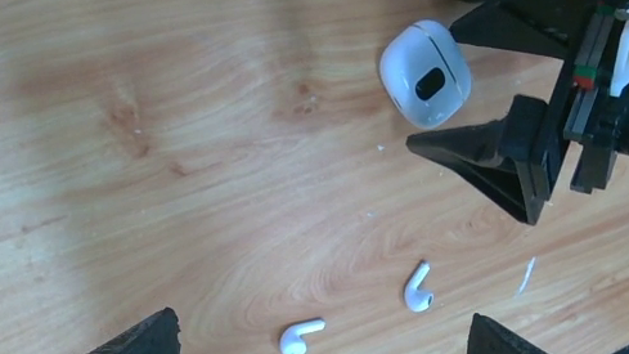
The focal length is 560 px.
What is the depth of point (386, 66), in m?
0.295
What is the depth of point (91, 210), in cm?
27.1
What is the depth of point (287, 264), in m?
0.324
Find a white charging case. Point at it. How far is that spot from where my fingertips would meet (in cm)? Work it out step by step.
Where the fingertips would meet: pixel (321, 324), depth ≈ 14.9 cm
White charging case: pixel (423, 66), depth ≈ 29.3 cm
Ahead = object depth - fingertip depth = 29.3 - 14.9 = 14.4 cm
Right of the fingertips ≈ 5.3 cm
Down from the fingertips ≈ -11.9 cm
Distance = √(ahead² + right² + down²) = √(14.4² + 5.3² + (-11.9)²) = 19.4 cm
